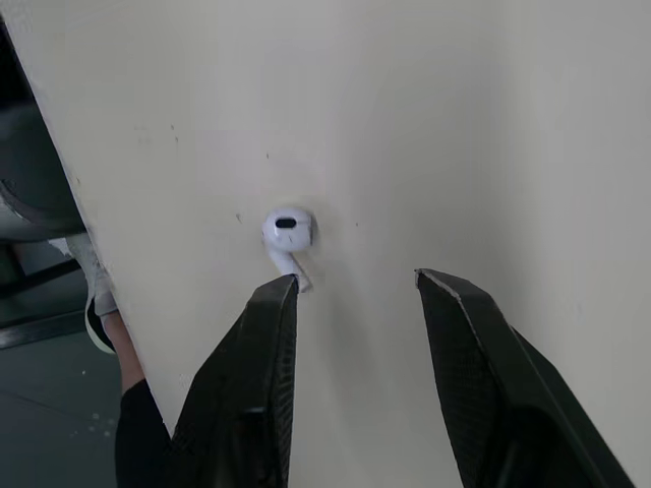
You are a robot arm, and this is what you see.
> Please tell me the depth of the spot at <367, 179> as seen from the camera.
0.127 metres
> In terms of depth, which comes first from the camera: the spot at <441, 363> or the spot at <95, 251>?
the spot at <441, 363>
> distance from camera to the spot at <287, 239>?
0.122 metres
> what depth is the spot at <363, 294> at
0.133 metres
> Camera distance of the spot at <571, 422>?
0.058 metres
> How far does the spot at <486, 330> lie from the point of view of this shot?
0.067 metres
